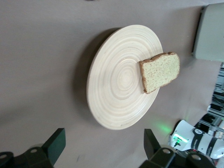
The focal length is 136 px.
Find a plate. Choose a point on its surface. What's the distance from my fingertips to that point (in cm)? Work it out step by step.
Where the fingertips would meet: pixel (104, 136), depth ≈ 16.4 cm
Plate: pixel (115, 87), depth ≈ 38.4 cm
Ahead = object depth - fingertip depth = 38.4 - 16.4 = 22.0 cm
Right of the fingertips ≈ 1.7 cm
Down from the fingertips ≈ -5.6 cm
Distance = √(ahead² + right² + down²) = √(22.0² + 1.7² + (-5.6)²) = 22.8 cm
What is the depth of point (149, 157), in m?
0.12
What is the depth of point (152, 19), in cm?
43.1
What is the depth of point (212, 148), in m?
0.72
